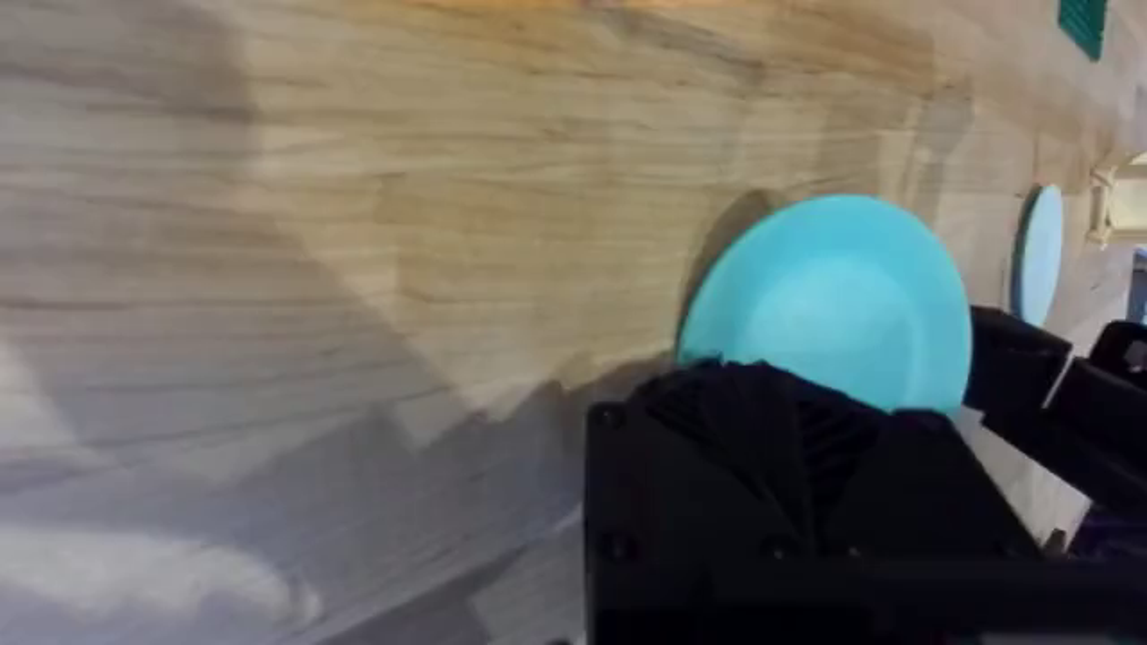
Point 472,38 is 0 mm above the work surface.
